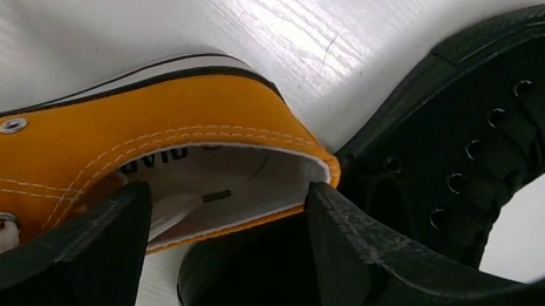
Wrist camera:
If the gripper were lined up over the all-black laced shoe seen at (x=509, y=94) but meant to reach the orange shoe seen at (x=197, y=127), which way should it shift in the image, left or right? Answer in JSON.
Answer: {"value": "left"}
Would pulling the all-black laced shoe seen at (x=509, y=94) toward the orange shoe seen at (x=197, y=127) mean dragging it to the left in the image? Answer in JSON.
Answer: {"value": "yes"}
